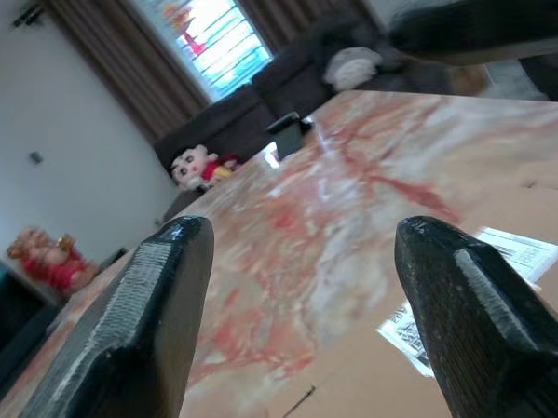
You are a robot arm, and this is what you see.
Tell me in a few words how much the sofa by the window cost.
Can't tell from the photo.
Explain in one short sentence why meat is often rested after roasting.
Resting lets the juices settle back into the meat, so less is lost when it's cut.
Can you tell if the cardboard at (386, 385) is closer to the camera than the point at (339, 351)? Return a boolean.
true
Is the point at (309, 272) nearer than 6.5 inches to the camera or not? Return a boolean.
false
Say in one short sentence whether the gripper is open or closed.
The gripper is open.
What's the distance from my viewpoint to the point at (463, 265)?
2.7 inches
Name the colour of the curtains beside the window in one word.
Brown
